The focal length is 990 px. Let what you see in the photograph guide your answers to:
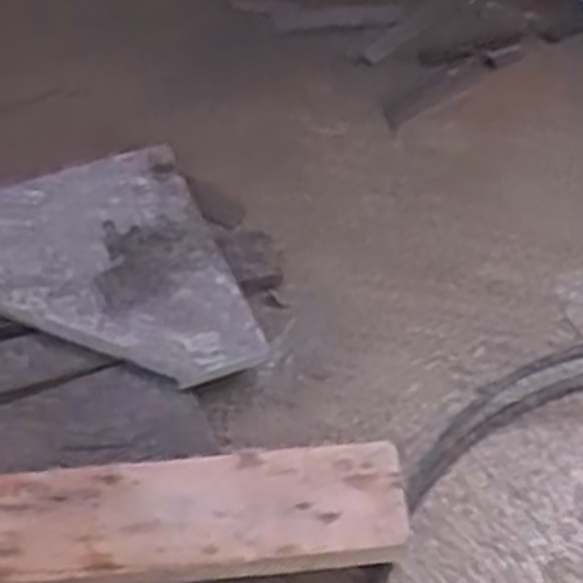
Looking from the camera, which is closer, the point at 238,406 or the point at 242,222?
the point at 238,406

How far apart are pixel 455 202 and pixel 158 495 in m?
0.387

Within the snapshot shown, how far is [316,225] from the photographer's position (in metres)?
0.851

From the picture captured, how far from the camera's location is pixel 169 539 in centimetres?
61.6

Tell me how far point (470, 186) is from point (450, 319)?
0.479 ft

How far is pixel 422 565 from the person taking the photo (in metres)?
0.654

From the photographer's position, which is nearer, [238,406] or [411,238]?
[238,406]

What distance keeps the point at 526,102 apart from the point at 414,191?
0.153m

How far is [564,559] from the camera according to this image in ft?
2.155

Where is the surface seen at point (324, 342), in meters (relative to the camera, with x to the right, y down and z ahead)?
(0.026, 0.040, 0.773)

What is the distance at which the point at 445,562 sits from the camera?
658mm

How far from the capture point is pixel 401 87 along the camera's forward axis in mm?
959

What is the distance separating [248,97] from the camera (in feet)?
3.213

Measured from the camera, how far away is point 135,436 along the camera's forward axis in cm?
70.3

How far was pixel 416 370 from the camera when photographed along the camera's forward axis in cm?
75.7

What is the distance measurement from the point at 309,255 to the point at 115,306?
0.170 m

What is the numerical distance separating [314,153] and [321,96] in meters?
0.085

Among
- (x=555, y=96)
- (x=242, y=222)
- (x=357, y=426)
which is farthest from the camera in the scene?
(x=555, y=96)

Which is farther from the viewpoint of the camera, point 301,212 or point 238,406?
point 301,212

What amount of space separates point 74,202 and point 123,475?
260 mm

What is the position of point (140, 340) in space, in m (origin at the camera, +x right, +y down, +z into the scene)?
(-0.111, 0.037, 0.734)

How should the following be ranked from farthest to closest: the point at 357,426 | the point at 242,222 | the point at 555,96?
the point at 555,96 → the point at 242,222 → the point at 357,426

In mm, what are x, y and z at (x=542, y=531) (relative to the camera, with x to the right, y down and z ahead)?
(175, 167, 668)
